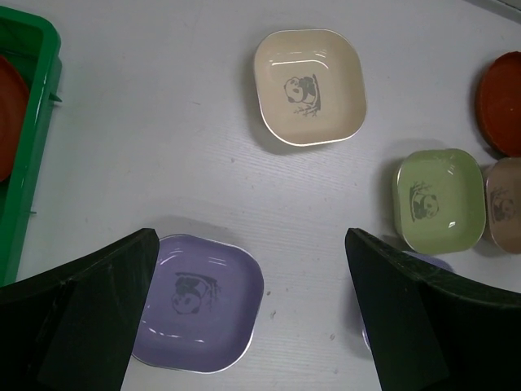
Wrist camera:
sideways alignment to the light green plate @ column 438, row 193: right 266 millimetres
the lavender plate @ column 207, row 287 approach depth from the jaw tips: 78 millimetres
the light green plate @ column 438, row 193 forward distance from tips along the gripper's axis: 220 millimetres
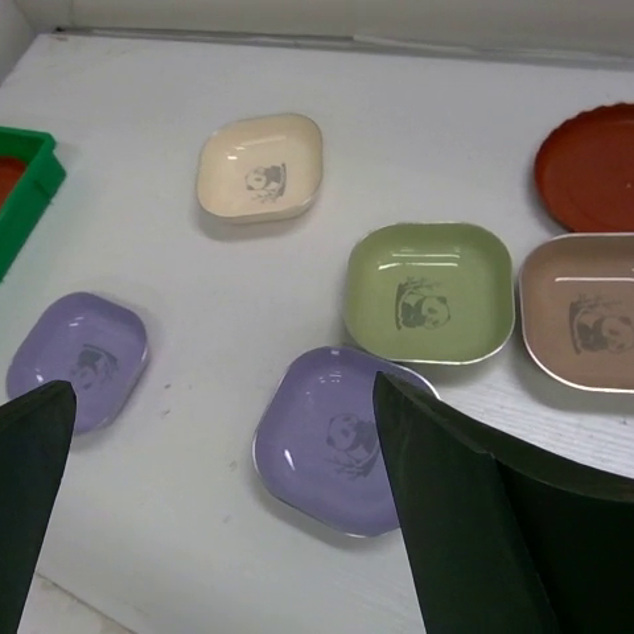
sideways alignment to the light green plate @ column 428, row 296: right 185 millimetres
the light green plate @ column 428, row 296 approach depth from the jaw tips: 254 millimetres
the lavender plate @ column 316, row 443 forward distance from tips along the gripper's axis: 133 millimetres
